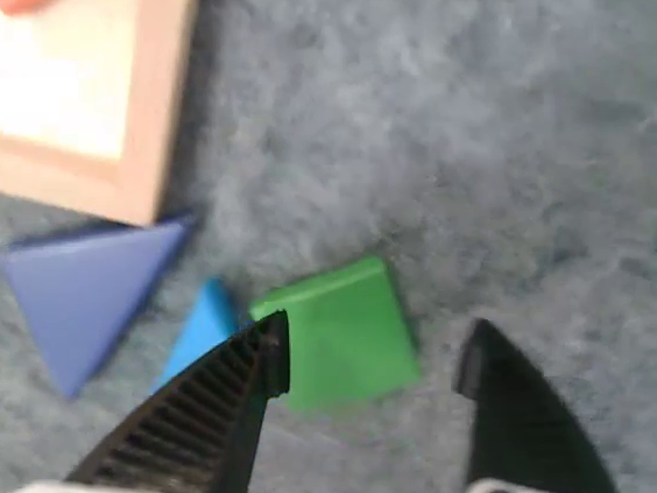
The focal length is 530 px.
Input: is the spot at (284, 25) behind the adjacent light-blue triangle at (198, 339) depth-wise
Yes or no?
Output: no
